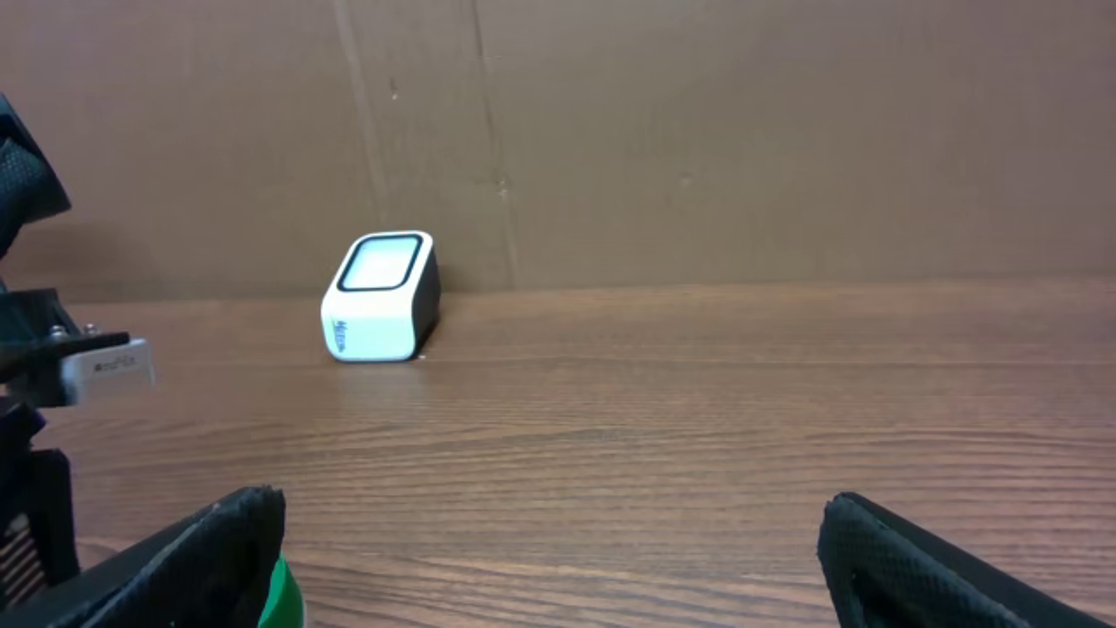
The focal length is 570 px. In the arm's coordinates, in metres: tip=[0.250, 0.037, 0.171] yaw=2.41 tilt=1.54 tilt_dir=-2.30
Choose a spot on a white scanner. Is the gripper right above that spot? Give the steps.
White scanner: pixel (379, 299)
Going straight down, the gripper lands: below the picture
Gap right in the picture: about -0.174 m
Gap up in the picture: about 0.391 m
Picture right, in the arm's axes = (cos(yaw), sin(yaw)) = (cos(2.41), sin(2.41)) = (-0.744, 0.668)
Picture up, in the arm's axes = (-sin(yaw), cos(yaw)) = (-0.668, -0.744)
Move = gap right * picture right + gap up * picture up = -0.174 * (-0.744, 0.668) + 0.391 * (-0.668, -0.744) = (-0.132, -0.407) m
New position = tip + move = (0.250, 0.037) + (-0.132, -0.407) = (0.118, -0.370) m
Length of the move = sqrt((-0.132)^2 + (-0.407)^2) = 0.428 m
Lined up (within 0.02 m)? 0.428 >= 0.02, so no
